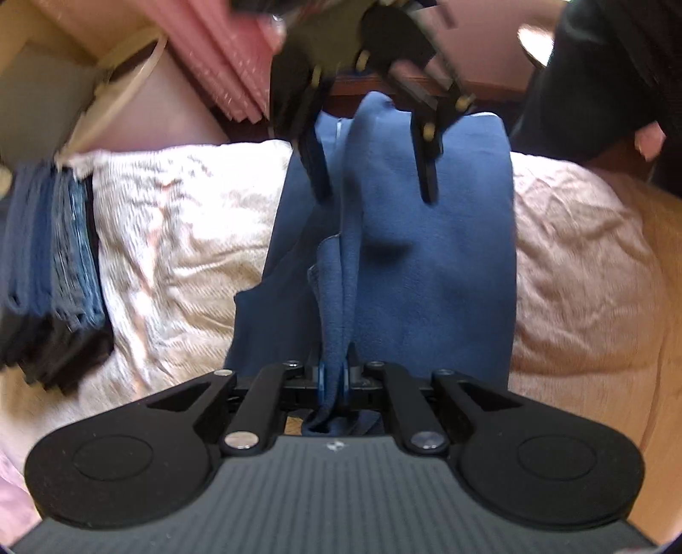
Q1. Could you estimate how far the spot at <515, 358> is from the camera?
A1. ~0.250 metres.

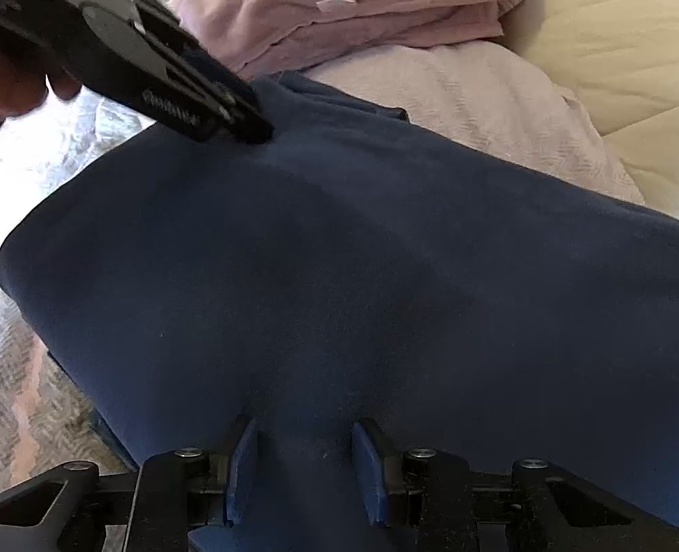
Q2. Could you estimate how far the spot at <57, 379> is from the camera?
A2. ~0.419 metres.

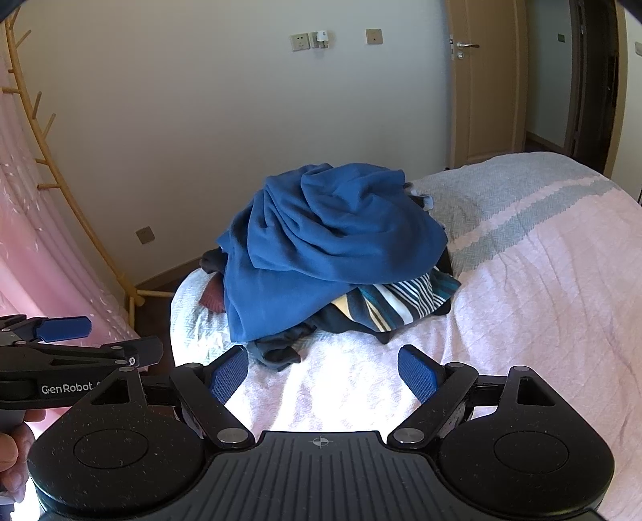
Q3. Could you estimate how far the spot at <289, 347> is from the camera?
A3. ~0.441 metres.

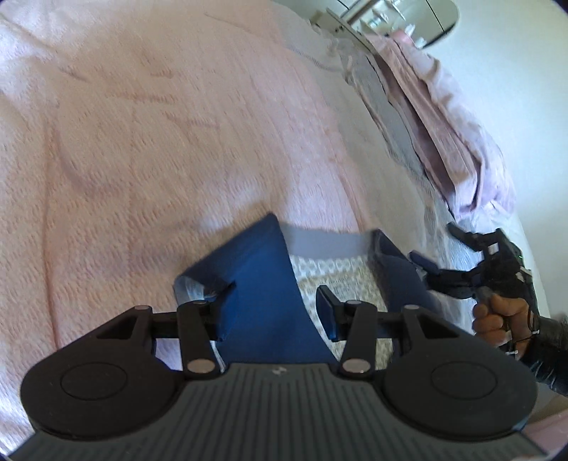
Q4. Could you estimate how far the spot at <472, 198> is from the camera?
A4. ~0.602 metres.

